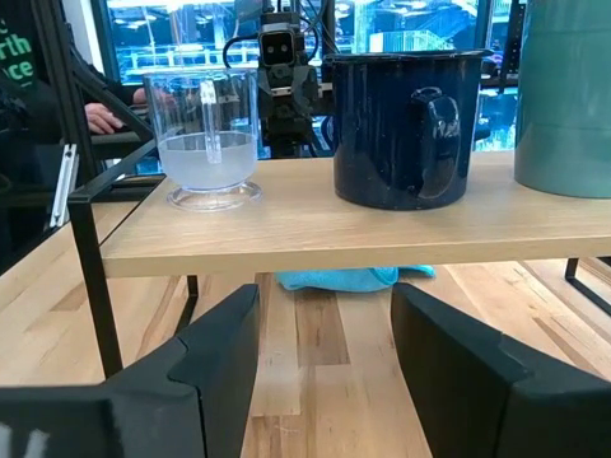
Which is nearer to us in this shot, the spot at pixel (418, 397) or the spot at pixel (169, 367)?
Answer: spot at pixel (169, 367)
From where this photo was taken, how far away is the spot at pixel (106, 402) (cm)? Just the number.
Answer: 3.4
depth check: the spot at pixel (532, 425) vs the spot at pixel (373, 415), which is farther
Answer: spot at pixel (373, 415)
What's the z-distance of the spot at pixel (344, 375) from the camera (cm)? Just the number.
Answer: 33.5
Give me the direct distance from the spot at pixel (418, 397) to the spot at pixel (106, 402). [cm] Just the number.
Answer: 7.2
Estimate how far from the lens the spot at pixel (602, 149) is. [cm] Just the number.
Answer: 25.3
